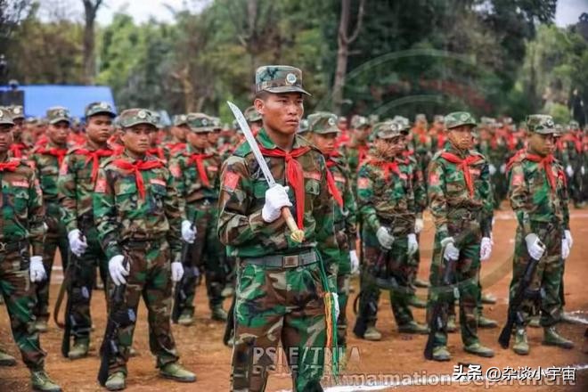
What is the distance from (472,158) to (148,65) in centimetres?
3857

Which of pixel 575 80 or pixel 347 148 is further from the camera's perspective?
pixel 347 148

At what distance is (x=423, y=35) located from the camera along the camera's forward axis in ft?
75.0

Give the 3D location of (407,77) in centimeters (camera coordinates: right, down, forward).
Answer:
(325, -340, 2261)

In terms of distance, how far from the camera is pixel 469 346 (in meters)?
8.13

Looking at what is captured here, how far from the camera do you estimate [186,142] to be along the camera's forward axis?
448 inches

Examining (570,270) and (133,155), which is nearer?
(133,155)

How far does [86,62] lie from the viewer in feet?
115

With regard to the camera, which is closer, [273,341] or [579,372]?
[273,341]

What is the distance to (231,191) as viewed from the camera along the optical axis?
4754 mm

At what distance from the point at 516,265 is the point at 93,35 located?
30155 millimetres

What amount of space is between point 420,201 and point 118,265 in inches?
199

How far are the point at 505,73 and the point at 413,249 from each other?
10094 mm

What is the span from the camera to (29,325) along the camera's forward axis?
6574 millimetres

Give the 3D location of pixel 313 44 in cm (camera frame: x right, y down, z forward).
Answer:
(69, -545, 2836)

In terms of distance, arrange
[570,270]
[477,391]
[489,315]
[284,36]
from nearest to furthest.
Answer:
[477,391] → [489,315] → [570,270] → [284,36]

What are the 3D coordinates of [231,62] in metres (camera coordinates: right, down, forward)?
(-2.54, -5.39, 32.03)

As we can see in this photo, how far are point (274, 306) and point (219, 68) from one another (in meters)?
28.7

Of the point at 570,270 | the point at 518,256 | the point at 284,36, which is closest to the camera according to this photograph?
the point at 518,256

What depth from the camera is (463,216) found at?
8.07m

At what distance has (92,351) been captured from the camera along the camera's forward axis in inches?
328

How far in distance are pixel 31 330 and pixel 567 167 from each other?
15726 millimetres

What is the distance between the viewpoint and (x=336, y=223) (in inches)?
307
